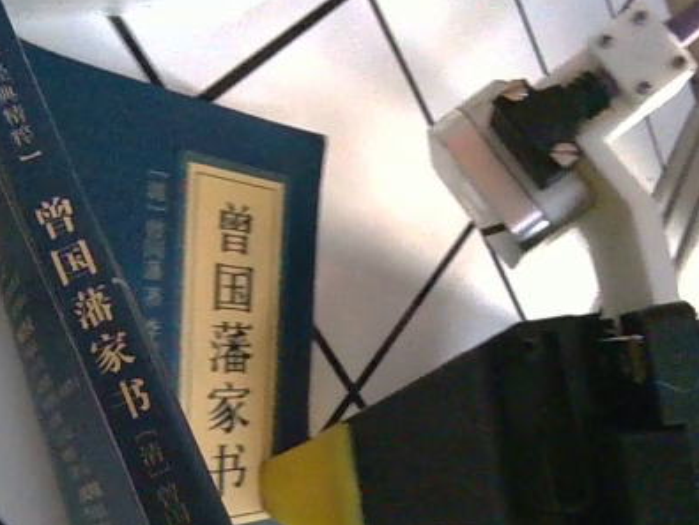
Looking at this photo, what's the depth of the surface at (692, 48)?
(A) 1353mm (B) 345mm (C) 544mm (D) 858mm
Answer: (C) 544mm
Looking at this photo, what's the depth of the surface at (245, 446)?
(A) 47mm (B) 92mm (C) 180mm
Answer: (C) 180mm
Looking at this photo, what's the depth of the surface at (131, 62)?
(A) 175mm (B) 99mm
Answer: (A) 175mm
Looking at this photo, what's the depth of the surface at (591, 255)?
(A) 176mm (B) 31mm (C) 98mm (D) 55mm
Answer: (A) 176mm
Looking at this photo, what's the depth of the surface at (501, 418)?
(A) 156mm (B) 73mm
Answer: (A) 156mm
